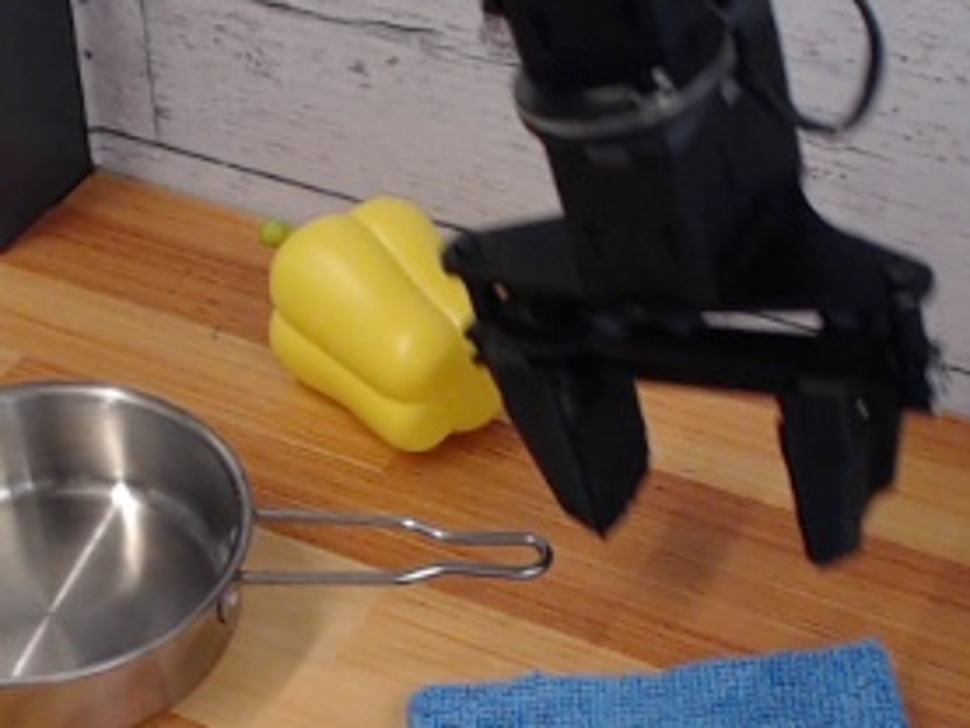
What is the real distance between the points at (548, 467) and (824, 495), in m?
0.063
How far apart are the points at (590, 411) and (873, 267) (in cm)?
7.7
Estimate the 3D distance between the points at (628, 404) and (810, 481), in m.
0.060
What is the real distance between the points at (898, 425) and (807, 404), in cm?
3.5
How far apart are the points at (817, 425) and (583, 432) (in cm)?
6.0
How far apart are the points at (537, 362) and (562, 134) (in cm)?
6.7
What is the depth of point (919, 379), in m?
0.396
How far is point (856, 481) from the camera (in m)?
0.411
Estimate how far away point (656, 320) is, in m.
0.405
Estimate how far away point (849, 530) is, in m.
0.422
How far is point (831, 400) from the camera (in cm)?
39.7
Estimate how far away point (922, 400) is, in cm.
39.9
